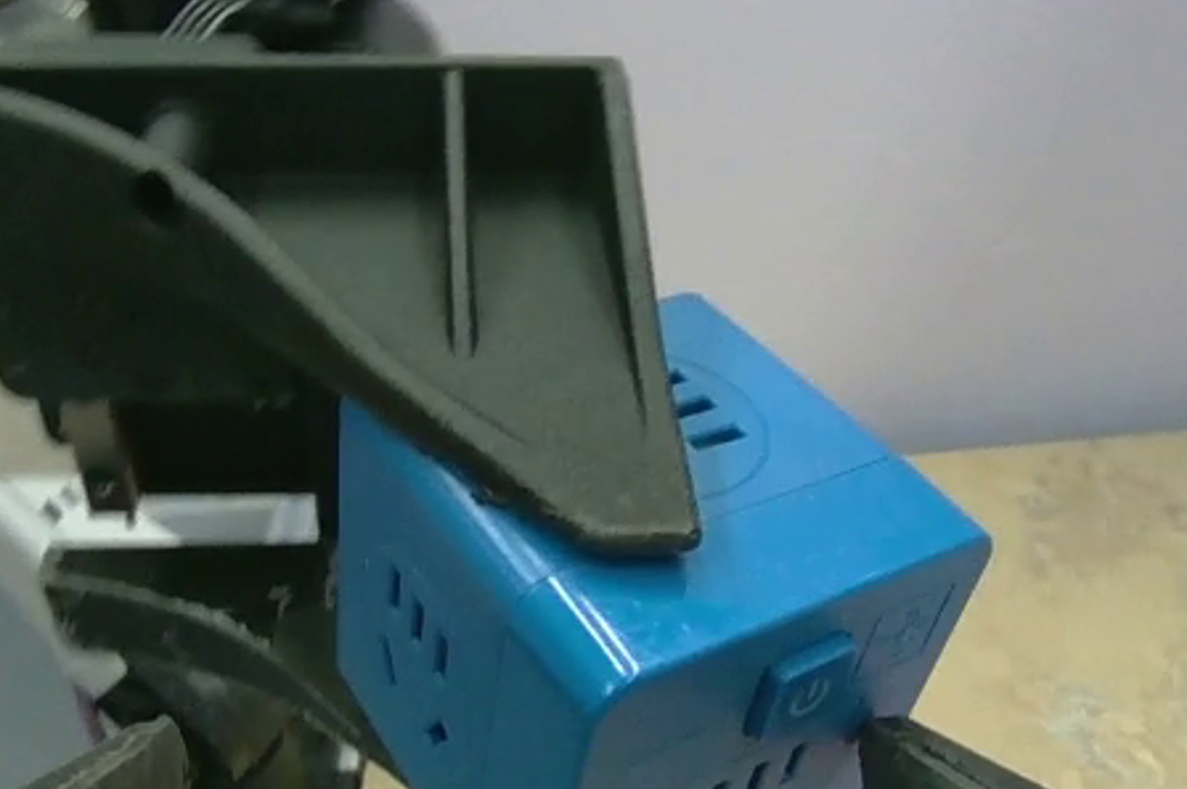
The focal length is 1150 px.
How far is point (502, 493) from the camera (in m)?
0.123
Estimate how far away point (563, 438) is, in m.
0.125
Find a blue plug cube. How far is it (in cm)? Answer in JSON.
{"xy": [621, 705], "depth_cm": 11.2}
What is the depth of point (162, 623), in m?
0.209
